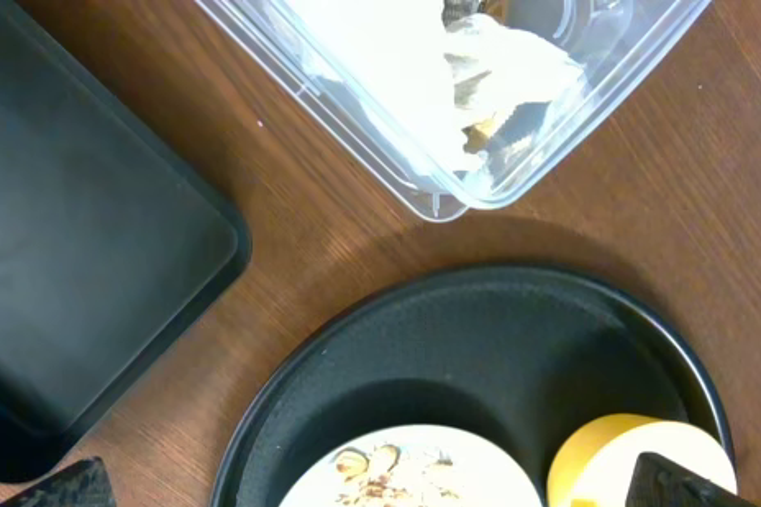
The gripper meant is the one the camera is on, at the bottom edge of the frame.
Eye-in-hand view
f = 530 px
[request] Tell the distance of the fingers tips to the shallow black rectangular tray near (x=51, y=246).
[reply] roughly 272 millimetres
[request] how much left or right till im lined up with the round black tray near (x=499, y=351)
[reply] 80 millimetres right
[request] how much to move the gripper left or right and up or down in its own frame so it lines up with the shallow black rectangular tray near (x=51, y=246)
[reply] 179 millimetres left, 32 millimetres down
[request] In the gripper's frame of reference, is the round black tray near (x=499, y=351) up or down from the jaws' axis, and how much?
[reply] 113 millimetres down
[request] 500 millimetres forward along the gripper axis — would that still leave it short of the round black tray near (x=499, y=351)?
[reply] no
